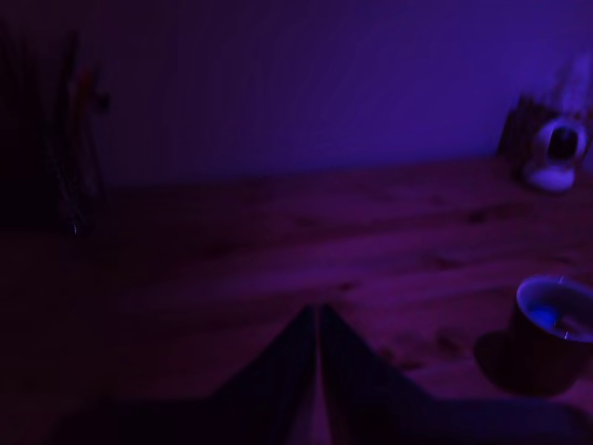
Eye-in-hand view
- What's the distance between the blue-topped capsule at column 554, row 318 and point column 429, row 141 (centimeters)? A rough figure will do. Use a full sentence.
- The segment joining the blue-topped capsule at column 554, row 318 and point column 429, row 141 has a length of 48 cm.
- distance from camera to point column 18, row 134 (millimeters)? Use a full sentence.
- Point column 18, row 134 appears at a camera distance of 649 mm.
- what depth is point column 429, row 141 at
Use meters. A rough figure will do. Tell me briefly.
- The depth of point column 429, row 141 is 0.83 m.
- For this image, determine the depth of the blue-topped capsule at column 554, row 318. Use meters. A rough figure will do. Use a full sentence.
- The blue-topped capsule at column 554, row 318 is at a depth of 0.42 m.
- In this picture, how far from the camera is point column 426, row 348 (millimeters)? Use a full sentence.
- The camera is separated from point column 426, row 348 by 451 mm.
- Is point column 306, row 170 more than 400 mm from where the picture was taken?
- Yes.
